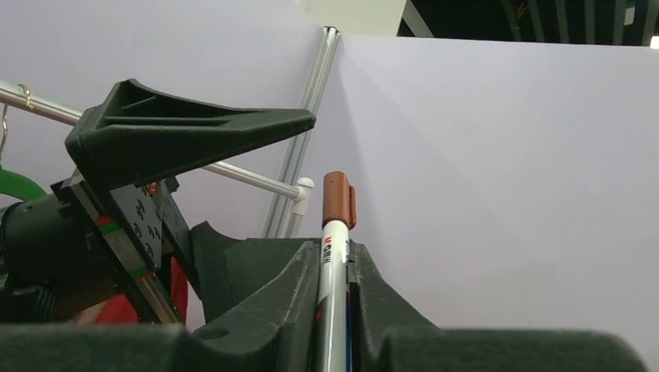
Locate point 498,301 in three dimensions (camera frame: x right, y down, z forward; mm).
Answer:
(294, 201, 727)

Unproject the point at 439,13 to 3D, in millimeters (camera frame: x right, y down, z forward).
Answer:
(714, -1118, 2776)

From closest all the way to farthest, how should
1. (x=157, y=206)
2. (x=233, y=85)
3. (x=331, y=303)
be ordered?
(x=331, y=303)
(x=157, y=206)
(x=233, y=85)

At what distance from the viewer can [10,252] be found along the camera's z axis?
0.19m

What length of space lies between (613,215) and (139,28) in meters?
0.80

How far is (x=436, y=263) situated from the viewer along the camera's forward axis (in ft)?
2.64

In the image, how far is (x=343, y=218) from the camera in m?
0.17

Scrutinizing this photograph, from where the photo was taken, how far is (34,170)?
1.983 feet

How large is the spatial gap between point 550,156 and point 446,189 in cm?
19.4

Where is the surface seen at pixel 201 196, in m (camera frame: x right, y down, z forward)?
(-0.241, 0.021, 0.831)

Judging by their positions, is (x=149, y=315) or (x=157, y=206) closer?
(x=149, y=315)

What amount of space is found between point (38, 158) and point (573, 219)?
2.653ft

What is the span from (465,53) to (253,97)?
435 millimetres

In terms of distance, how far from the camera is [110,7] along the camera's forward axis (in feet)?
2.13

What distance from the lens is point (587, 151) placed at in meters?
0.69

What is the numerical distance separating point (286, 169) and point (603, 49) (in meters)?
0.68

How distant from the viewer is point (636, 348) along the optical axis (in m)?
0.60

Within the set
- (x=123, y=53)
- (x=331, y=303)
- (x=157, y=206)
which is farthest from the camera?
(x=123, y=53)

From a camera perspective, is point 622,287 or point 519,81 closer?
point 622,287

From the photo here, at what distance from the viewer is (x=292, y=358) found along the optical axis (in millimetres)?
79

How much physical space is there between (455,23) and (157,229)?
2966 mm

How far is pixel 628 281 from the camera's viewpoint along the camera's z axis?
624mm

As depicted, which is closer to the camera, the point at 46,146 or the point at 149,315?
the point at 149,315
